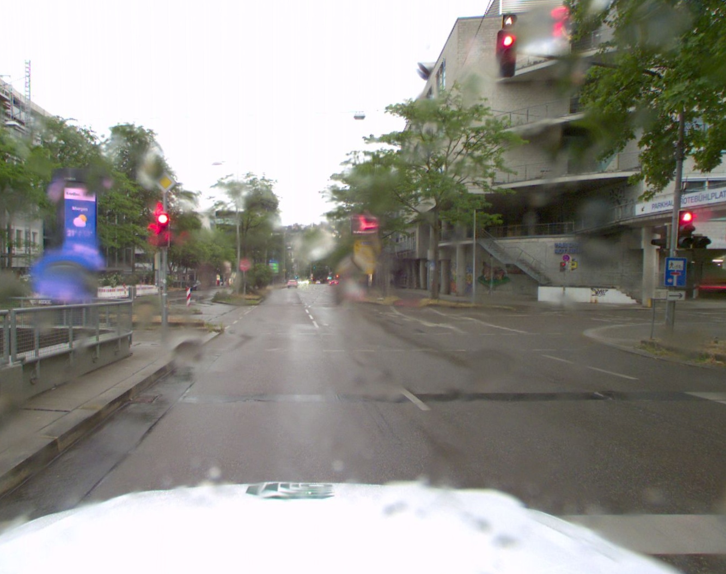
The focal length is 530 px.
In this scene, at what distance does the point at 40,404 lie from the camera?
5724mm

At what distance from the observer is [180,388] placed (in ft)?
25.0

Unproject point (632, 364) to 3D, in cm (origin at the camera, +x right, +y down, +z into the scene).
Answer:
(497, 144, 1097)

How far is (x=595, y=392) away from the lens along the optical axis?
787cm

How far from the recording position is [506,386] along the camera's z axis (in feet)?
27.1

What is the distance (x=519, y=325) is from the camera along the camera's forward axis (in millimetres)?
20690

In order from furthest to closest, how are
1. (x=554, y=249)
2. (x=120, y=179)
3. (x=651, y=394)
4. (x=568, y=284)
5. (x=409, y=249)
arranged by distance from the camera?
1. (x=409, y=249)
2. (x=120, y=179)
3. (x=554, y=249)
4. (x=568, y=284)
5. (x=651, y=394)

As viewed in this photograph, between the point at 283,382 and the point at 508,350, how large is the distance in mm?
6356

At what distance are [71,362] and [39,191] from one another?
103 ft

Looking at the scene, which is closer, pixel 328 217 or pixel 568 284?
pixel 568 284

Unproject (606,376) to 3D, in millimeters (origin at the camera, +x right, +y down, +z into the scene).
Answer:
(3900, 1445, 9439)

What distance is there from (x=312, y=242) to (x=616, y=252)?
70.7 feet

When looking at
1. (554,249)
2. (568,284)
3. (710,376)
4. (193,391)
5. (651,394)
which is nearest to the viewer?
(193,391)

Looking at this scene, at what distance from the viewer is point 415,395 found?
7.62 metres

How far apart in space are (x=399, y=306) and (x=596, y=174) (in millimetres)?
16491

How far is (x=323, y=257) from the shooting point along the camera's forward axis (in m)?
42.1

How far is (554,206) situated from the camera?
183 ft

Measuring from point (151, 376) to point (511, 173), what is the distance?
40236 mm

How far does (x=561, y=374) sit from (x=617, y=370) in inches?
45.2

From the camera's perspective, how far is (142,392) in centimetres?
724

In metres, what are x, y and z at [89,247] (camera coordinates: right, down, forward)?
(-8.89, -1.27, 15.94)

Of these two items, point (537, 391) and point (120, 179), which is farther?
point (120, 179)

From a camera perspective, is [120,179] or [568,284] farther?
[120,179]
